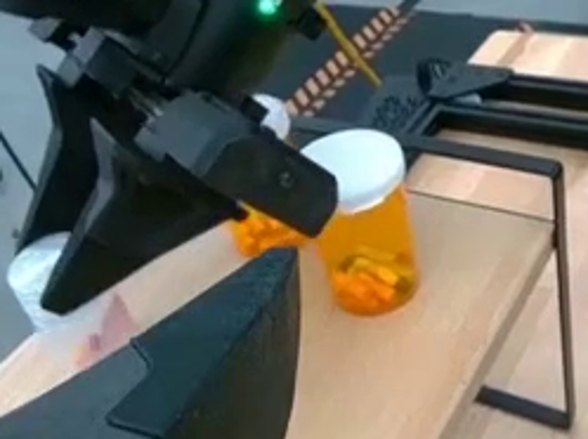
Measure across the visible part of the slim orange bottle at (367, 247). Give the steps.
True span ≈ 7.6 cm
Edge pixels: (350, 130), (377, 315)
Apparent span = √((377 − 350)² + (315 − 130)²) = 187 px
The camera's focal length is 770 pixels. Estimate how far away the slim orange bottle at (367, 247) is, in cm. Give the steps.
Depth = focal length × true span ÷ apparent span = 770 × 7.6 ÷ 187 = 31.3 cm
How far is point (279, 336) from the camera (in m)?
0.091
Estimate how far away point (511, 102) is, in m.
0.683
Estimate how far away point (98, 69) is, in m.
0.278
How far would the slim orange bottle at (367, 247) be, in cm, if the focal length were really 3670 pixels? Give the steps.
Depth = focal length × true span ÷ apparent span = 3670 × 7.6 ÷ 187 = 149.2 cm
